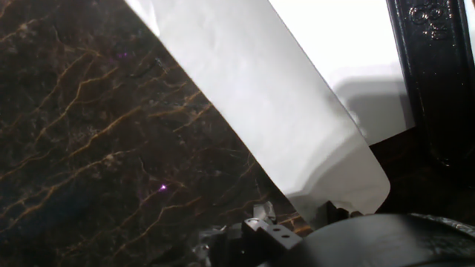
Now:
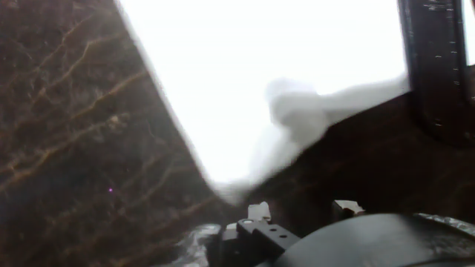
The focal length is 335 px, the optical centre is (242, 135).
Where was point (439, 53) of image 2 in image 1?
[446, 85]
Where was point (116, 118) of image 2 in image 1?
[111, 156]
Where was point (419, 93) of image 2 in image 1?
[425, 129]
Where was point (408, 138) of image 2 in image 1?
[416, 177]
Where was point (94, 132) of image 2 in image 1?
[92, 169]
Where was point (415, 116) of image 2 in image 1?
[422, 154]
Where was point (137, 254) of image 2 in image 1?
out of view
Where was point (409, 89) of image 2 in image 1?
[414, 125]
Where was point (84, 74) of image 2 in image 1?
[79, 114]
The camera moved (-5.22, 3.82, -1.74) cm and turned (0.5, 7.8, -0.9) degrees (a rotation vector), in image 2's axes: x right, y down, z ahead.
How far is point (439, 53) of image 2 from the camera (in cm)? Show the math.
In image 1: (446, 85)
Lens distortion: small
With the camera's turn undone = (446, 85) rotated by (-0.5, -7.8, 0.9) degrees = (388, 94)
Shift in x = 388 − 439 = -51 px
Pixels from centre = 388 − 242 = 146 px
Depth = (focal length × move right − pixels from centre × move ahead) / shift = (335 × (-5.22) − 146 × (-1.74)) / (-51) = (-1748.7 − (-254.04)) / (-51) = -1494.66 / (-51) = 29.3 cm
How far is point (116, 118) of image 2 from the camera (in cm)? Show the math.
In image 1: (111, 156)
Lens distortion: small
With the camera's turn undone = (111, 156) rotated by (-0.5, -7.8, 0.9) degrees = (55, 158)
Shift in x = 55 − 116 = -61 px
Pixels from centre = 55 − 242 = -187 px
Depth = (focal length × move right − pixels from centre × move ahead) / shift = (335 × (-5.22) − (-187) × (-1.74)) / (-61) = (-1748.7 − 325.38) / (-61) = -2074.08 / (-61) = 34.0 cm
